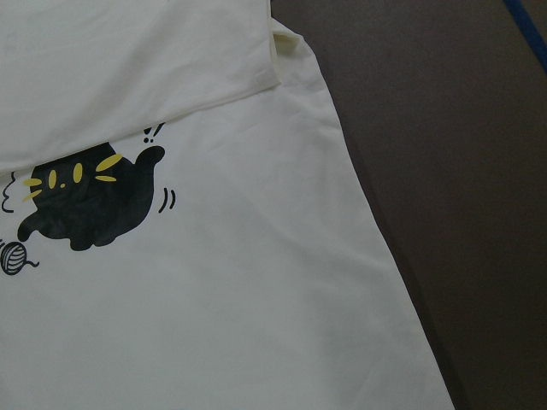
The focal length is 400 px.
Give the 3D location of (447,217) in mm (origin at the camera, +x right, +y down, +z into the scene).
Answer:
(117, 9, 268)

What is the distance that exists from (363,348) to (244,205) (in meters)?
0.14

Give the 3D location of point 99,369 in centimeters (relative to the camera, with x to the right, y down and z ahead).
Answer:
(-13.8, 13.1, 31.2)

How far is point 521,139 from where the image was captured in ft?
0.88

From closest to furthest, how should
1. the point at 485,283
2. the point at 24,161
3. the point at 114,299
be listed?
1. the point at 485,283
2. the point at 114,299
3. the point at 24,161

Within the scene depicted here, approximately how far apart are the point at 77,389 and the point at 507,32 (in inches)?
16.81

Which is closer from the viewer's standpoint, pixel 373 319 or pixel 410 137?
pixel 373 319

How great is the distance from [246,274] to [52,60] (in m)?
0.32

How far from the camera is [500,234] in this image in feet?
0.84

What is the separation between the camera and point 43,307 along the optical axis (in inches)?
13.49

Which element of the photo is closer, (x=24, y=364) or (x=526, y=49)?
(x=526, y=49)

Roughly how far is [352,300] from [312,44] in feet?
0.69

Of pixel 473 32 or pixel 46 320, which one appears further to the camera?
pixel 46 320

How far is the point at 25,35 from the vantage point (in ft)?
1.45

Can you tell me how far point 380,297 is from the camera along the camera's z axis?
0.27 m

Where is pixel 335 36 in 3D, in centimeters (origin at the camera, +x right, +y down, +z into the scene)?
(5.1, -13.9, 32.9)

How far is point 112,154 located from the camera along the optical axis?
0.36 metres

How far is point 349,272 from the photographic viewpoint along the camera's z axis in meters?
0.28

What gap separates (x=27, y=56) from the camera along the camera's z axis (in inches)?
16.94

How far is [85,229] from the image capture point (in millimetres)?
351

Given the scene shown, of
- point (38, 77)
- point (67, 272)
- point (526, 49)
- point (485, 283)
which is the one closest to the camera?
point (485, 283)

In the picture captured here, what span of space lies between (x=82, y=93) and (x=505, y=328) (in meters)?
0.41

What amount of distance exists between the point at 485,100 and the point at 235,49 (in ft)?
0.68
